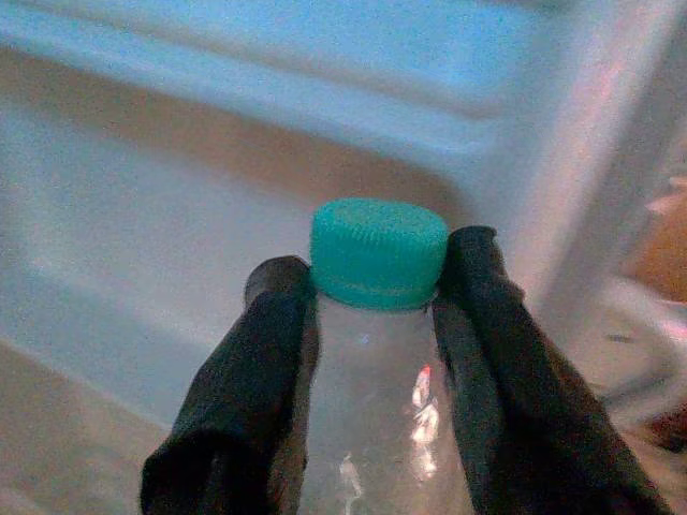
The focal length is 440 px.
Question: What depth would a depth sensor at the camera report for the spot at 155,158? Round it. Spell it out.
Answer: Twenty-three centimetres.

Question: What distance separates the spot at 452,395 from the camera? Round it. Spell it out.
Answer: Eight centimetres.

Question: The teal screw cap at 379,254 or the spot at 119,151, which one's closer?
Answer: The teal screw cap at 379,254.

